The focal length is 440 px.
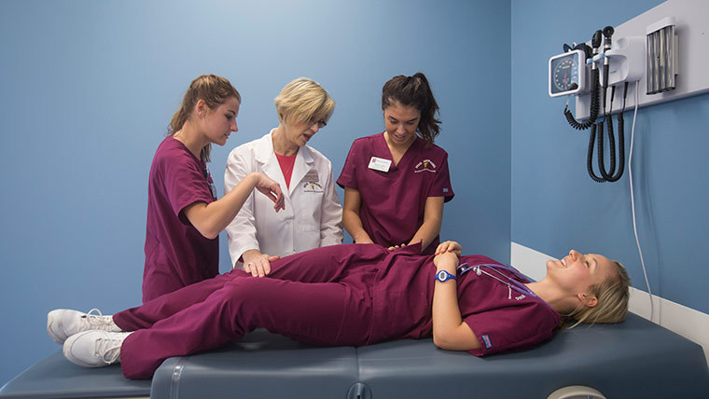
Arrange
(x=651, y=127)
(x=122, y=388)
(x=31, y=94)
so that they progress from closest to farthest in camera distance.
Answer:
(x=122, y=388)
(x=651, y=127)
(x=31, y=94)

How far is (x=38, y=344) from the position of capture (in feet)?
7.75

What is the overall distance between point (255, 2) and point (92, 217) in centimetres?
145

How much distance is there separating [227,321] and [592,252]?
141 cm

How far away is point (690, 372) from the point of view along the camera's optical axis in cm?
119

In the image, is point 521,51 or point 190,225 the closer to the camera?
point 190,225

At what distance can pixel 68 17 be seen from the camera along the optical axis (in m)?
2.31

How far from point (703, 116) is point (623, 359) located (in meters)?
0.72

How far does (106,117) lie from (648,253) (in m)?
2.54

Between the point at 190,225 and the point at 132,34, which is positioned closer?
the point at 190,225

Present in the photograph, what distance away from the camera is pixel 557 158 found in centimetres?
201

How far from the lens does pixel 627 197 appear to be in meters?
1.51

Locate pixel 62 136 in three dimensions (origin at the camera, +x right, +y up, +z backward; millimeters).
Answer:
(-1551, 334, -2326)

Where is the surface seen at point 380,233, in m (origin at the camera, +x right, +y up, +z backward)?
(0.12, -0.16, -2.03)

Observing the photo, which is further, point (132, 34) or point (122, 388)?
point (132, 34)

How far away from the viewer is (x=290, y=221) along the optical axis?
1908 millimetres

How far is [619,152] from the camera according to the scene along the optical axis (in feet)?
4.91

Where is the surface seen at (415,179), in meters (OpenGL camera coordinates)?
(0.28, 0.09, -2.00)

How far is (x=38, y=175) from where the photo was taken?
232 centimetres

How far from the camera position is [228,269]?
2490 millimetres

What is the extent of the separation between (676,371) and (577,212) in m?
0.77

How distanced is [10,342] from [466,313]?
2.44 metres

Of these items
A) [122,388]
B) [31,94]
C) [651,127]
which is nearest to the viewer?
[122,388]
